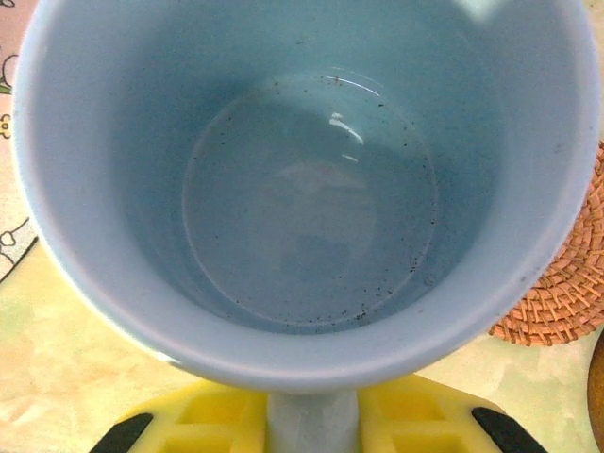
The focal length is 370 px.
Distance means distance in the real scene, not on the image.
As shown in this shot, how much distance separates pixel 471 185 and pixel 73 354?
6.13 inches

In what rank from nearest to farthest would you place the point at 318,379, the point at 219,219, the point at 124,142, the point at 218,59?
the point at 318,379, the point at 124,142, the point at 218,59, the point at 219,219

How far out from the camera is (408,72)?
0.341 ft

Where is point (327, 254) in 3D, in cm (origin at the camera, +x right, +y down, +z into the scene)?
(0.8, 0.9, 12.7)

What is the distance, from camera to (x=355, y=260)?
12.6cm

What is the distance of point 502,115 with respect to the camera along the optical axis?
74 mm

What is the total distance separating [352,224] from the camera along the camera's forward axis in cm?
12.9

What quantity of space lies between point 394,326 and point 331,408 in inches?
0.88

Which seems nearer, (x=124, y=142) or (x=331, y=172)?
(x=124, y=142)

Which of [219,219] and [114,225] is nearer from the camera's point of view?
[114,225]

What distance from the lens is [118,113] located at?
0.252 ft

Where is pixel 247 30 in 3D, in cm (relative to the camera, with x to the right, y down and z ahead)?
(-1.6, -5.4, 10.1)

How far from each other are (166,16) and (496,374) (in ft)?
0.602

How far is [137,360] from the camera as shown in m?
0.147

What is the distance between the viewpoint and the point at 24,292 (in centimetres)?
14.4

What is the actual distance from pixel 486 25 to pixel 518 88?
0.047ft

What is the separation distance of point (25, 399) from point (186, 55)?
0.470ft

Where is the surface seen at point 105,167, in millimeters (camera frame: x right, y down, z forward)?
(-39, -12, 71)

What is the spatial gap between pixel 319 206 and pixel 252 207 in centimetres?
2.4

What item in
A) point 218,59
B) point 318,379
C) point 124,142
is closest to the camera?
point 318,379

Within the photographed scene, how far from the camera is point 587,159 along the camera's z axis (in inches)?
2.03

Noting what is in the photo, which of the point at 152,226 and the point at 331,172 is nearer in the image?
the point at 152,226

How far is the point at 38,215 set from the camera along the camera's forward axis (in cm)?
5.2
